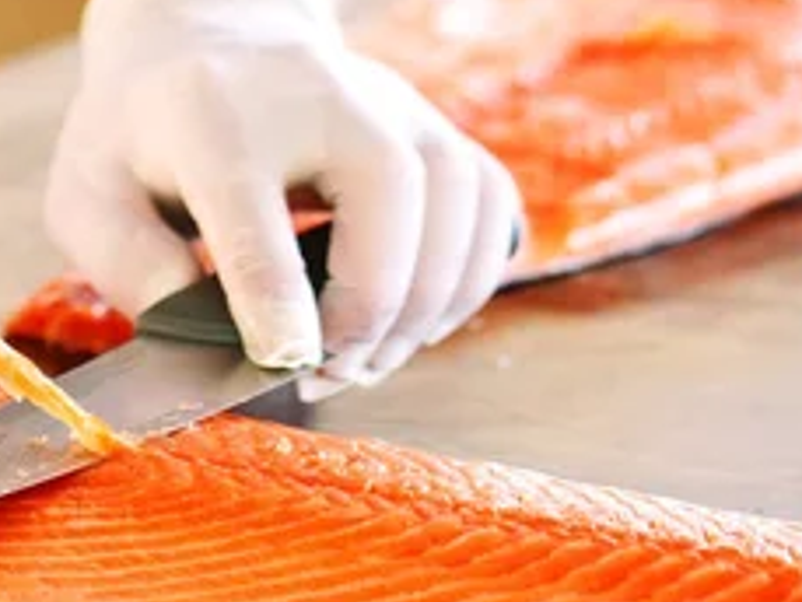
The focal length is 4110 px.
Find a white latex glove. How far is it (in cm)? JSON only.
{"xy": [253, 134], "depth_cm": 122.3}
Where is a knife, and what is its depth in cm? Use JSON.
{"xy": [113, 390], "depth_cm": 116.7}
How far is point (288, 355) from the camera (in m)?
1.176
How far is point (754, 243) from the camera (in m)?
1.353
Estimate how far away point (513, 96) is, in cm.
140.2
